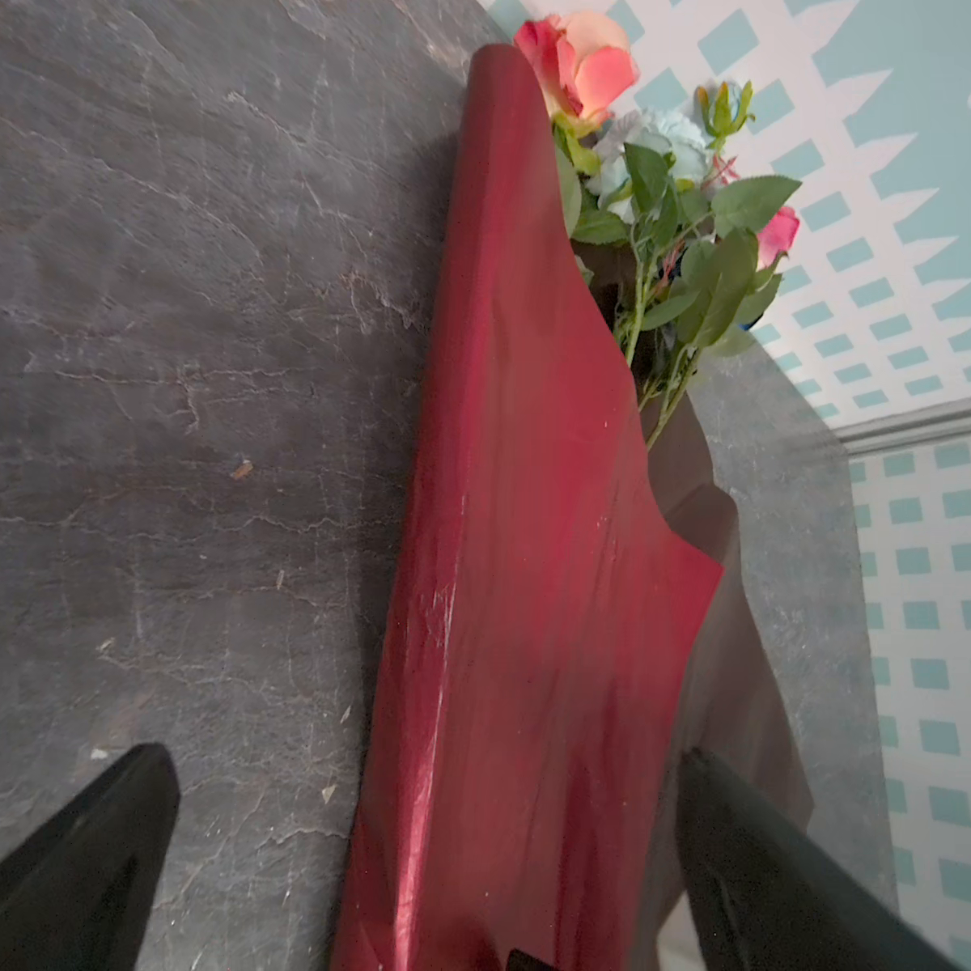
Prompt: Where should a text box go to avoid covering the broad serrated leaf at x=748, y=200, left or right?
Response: Left.

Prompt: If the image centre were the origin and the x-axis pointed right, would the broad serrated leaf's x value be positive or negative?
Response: Positive.

